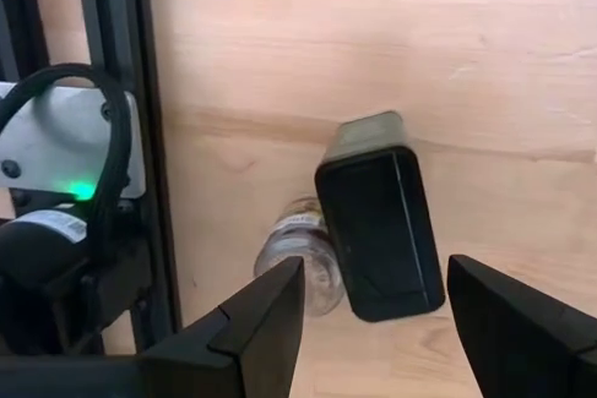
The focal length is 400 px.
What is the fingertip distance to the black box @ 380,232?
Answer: 1.8 centimeters
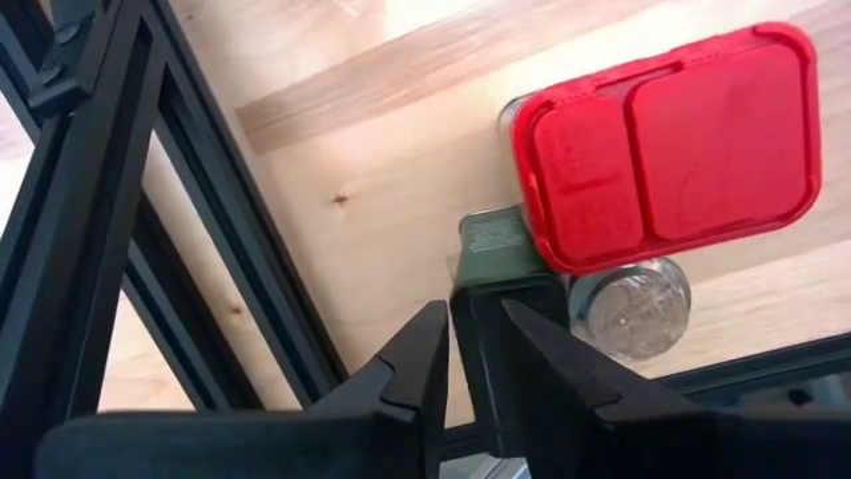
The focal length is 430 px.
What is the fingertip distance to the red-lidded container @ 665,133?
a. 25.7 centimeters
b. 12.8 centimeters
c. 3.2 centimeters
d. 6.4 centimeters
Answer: d.
